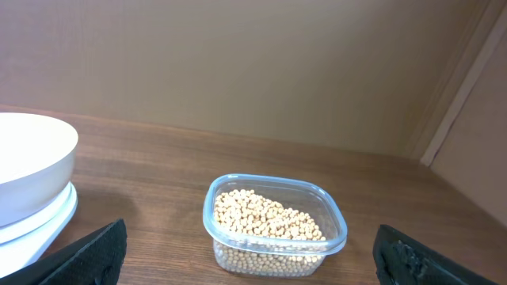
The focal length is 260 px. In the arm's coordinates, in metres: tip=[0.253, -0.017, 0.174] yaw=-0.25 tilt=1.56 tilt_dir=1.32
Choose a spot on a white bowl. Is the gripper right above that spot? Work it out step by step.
White bowl: at (30, 161)
Going straight down, the gripper lands: below the image
Error right in the image ~ -0.262 m
Error up in the image ~ 0.209 m
Image right, in the arm's axes = (cos(yaw), sin(yaw)) = (cos(-0.25), sin(-0.25)) = (0.969, -0.247)
Image up, in the arm's axes = (-sin(yaw), cos(yaw)) = (0.247, 0.969)
Move = error right * image right + error up * image up = -0.262 * (0.969, -0.247) + 0.209 * (0.247, 0.969) = (-0.202, 0.267) m
Target = tip + move = (0.253, -0.017) + (-0.202, 0.267) = (0.051, 0.250) m
Length of the move = sqrt((-0.202)**2 + 0.267**2) = 0.335 m
Lined up (within 0.02 m)? 0.335 >= 0.02, so no
